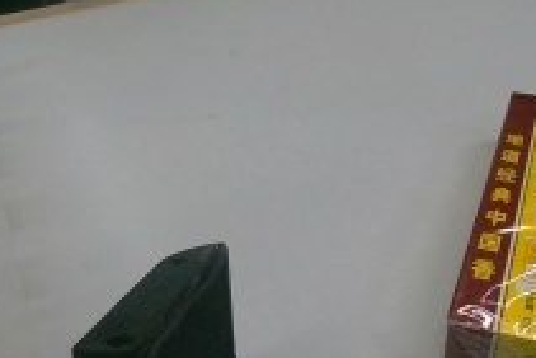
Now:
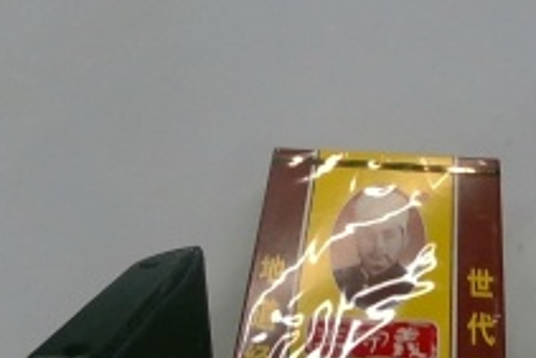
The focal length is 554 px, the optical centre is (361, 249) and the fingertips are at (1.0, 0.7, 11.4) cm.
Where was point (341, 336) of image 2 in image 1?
out of view
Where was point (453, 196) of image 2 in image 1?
out of view
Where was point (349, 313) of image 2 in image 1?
out of view
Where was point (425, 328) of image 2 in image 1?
out of view
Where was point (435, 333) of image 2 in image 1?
out of view
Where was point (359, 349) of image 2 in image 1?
out of view
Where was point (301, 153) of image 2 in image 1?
[531, 96]
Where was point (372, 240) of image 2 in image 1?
out of view
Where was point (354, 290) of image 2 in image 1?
out of view
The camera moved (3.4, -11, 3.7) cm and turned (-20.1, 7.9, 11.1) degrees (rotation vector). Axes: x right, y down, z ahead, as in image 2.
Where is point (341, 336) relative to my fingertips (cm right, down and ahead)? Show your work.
In image 1: out of view, so can't triangulate
Depth ≈ 12.0 cm
Right of the camera = (x - centre x) × depth / focal length = (341 - 361) × 12.0 / 554 = -0.4 cm
Down from the camera = (y - centre y) × depth / focal length = (336 - 249) × 12.0 / 554 = 1.9 cm
From the fingertips = (right, down, depth) - fingertips = (-0.4, 1.9, 12.0) - (1.0, 0.7, 11.4) = (-1.4, 1.2, 0.6) cm
Between the fingers? maybe
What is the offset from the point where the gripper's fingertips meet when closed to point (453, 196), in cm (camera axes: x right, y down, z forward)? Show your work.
In image 1: out of view, so can't triangulate
Depth ≈ 13.5 cm
Right of the camera = (x - centre x) × depth / focal length = (453 - 361) × 13.5 / 554 = 2.2 cm
Down from the camera = (y - centre y) × depth / focal length = (196 - 249) × 13.5 / 554 = -1.3 cm
From the fingertips = (right, down, depth) - fingertips = (2.2, -1.3, 13.5) - (1.0, 0.7, 11.4) = (1.2, -2.0, 2.1) cm
Between the fingers? no
